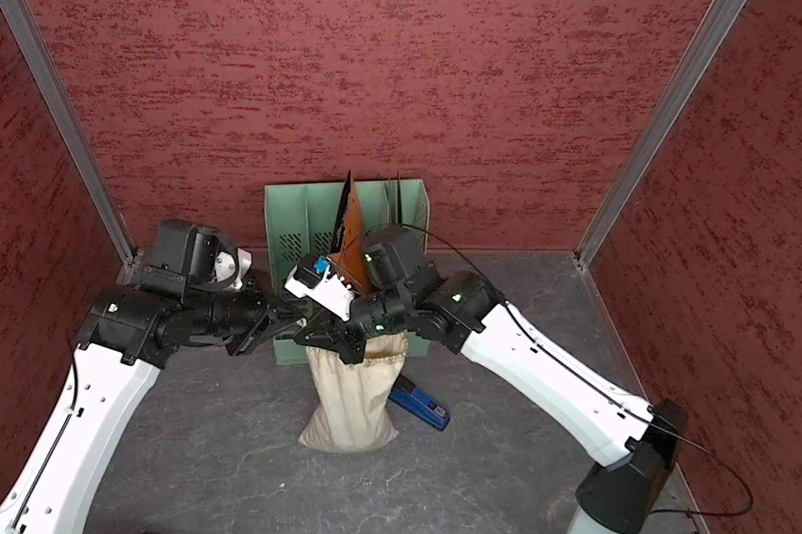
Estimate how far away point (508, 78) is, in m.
0.912
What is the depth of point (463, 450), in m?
0.909
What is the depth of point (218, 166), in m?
1.076
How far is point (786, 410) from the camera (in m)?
0.718
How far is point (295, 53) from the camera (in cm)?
87.9
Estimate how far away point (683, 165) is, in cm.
92.9
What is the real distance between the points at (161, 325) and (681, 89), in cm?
103.6
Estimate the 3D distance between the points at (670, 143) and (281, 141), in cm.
79.4
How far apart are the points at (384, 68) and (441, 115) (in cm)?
16.0
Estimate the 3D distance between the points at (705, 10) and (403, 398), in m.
0.868
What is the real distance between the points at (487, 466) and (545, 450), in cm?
12.4
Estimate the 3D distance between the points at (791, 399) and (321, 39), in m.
0.944
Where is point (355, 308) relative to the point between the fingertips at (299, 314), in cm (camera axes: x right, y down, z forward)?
7.5, -0.9, -4.5
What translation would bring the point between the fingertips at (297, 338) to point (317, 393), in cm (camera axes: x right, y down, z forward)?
2.7, 9.1, 5.2
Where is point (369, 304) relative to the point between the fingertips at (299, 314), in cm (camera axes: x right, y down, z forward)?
9.3, -1.6, -5.5
